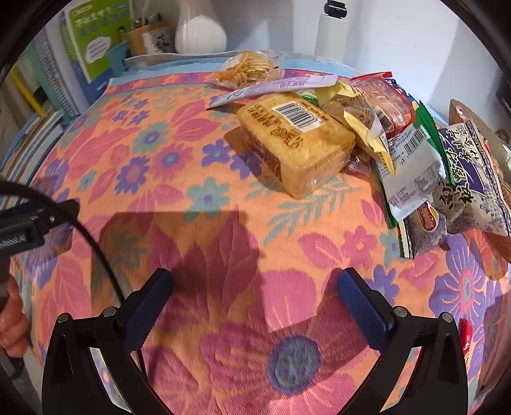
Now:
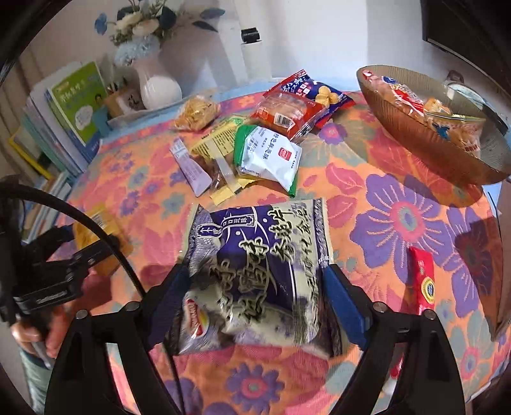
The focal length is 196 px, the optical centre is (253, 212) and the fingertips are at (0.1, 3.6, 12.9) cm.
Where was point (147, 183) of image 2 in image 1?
[163, 148]
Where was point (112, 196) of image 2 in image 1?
[108, 155]
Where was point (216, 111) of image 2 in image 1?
[279, 77]
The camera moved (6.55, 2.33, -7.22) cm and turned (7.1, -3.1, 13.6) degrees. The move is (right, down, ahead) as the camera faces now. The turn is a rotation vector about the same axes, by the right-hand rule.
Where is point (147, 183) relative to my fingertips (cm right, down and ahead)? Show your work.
Match in image 1: (163, 148)
Lens distortion: too large to triangulate
Depth by eye ≈ 24.3 cm
Right of the camera ≈ -14.9 cm
Down from the camera ≈ -4.2 cm
Offset = (right, down, depth) − fingertips = (-14.9, -4.2, 24.3) − (0.1, 3.6, 12.9) = (-15.0, -7.8, 11.4) cm
Between the fingers? no
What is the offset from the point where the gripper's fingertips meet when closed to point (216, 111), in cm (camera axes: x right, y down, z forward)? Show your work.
Match in image 1: (279, 77)
Lens distortion: too large to triangulate
Depth by eye ≈ 27.8 cm
Right of the camera ≈ -5.9 cm
Down from the camera ≈ -16.1 cm
Offset = (right, down, depth) − fingertips = (-5.9, -16.1, 27.8) − (0.1, 3.6, 12.9) = (-6.0, -19.7, 14.9) cm
Between the fingers? no
